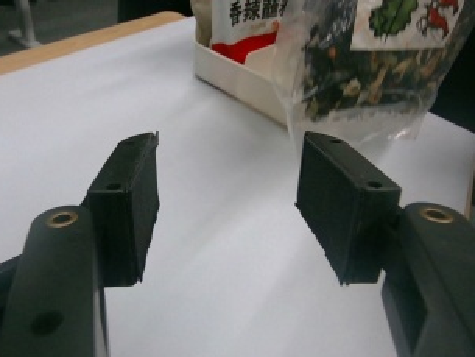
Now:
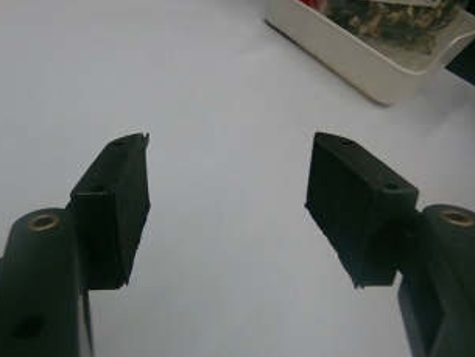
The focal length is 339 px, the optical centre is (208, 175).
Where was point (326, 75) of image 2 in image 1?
[263, 123]
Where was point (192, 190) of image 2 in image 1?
[126, 295]
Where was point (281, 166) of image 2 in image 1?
[221, 241]
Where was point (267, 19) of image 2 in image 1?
[198, 74]
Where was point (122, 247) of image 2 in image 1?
on the gripper
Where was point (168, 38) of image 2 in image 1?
[97, 116]
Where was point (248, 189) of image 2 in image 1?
[187, 278]
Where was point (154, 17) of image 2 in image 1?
[81, 95]
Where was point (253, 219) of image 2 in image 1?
[194, 313]
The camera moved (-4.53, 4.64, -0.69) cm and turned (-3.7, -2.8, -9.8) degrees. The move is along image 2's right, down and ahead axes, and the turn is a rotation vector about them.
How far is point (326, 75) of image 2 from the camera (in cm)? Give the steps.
In image 1: (263, 123)
Lens distortion: small
Without the rotation = (263, 123) rotated by (3.7, 2.8, 9.8) degrees = (291, 112)
Shift in y = 112 - 75 = 37 px
Pixels from centre = 112 - 175 = -63 px
Depth = (focal length * move down - pixels from centre * move ahead) / shift = (339 * 4.64 - (-63) * (-0.69)) / 37 = (1572.96 - 43.47) / 37 = 1529.49 / 37 = 41.3 cm
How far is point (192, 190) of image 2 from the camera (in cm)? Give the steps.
In image 1: (126, 295)
Lens distortion: small
Without the rotation = (126, 295) rotated by (3.7, 2.8, 9.8) degrees = (128, 256)
Shift in y = 256 - 190 = 66 px
Pixels from centre = 256 - 175 = 81 px
Depth = (focal length * move down - pixels from centre * move ahead) / shift = (339 * 4.64 - 81 * (-0.69)) / 66 = (1572.96 - (-55.89)) / 66 = 1628.85 / 66 = 24.7 cm
